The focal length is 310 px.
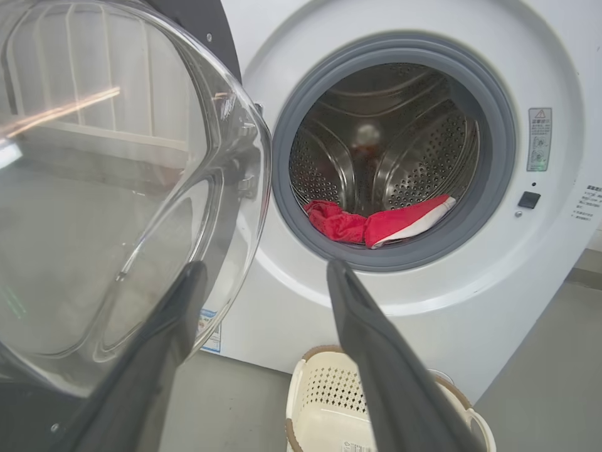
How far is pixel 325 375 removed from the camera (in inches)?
23.12

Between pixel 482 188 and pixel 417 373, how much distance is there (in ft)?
1.499

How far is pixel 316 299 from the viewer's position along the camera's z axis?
547mm

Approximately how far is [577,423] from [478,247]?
53.5 cm

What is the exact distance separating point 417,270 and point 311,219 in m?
0.191

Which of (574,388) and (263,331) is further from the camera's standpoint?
(574,388)

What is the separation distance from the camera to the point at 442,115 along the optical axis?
0.652m

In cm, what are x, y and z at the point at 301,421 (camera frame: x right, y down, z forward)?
(0.0, 35.9, 56.8)

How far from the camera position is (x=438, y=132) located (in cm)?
67.1

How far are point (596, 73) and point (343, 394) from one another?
606 millimetres

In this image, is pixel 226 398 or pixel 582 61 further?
pixel 226 398

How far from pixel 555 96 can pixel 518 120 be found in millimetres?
45

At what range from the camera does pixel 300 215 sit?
504 millimetres

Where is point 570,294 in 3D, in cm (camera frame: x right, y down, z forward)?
(94.9, 23.9, 116.0)

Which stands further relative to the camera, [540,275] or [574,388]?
[574,388]

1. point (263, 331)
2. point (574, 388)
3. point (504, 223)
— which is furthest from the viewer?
point (574, 388)

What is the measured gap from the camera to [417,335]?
0.549m

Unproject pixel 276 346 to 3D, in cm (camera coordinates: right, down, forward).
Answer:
(-4.8, 23.8, 60.6)

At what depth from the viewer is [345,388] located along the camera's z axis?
597 millimetres

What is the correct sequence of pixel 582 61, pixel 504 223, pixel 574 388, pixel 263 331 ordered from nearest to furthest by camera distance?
pixel 582 61, pixel 504 223, pixel 263 331, pixel 574 388

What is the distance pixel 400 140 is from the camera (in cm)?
68.4

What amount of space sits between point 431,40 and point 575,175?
0.251 meters

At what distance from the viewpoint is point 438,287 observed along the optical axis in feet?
1.707
